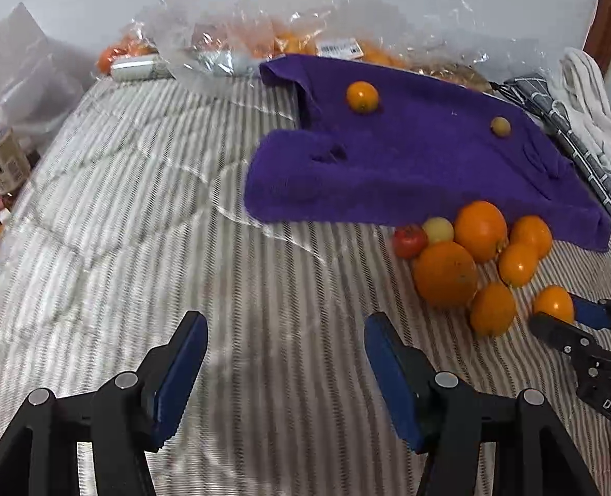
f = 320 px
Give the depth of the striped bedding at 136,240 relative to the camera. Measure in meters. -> roughly 0.178 metres
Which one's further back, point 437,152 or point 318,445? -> point 437,152
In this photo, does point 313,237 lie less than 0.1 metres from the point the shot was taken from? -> nope
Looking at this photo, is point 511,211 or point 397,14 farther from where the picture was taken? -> point 397,14
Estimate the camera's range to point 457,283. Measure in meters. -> roughly 0.162 metres
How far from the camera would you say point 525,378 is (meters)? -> roughly 0.155 metres
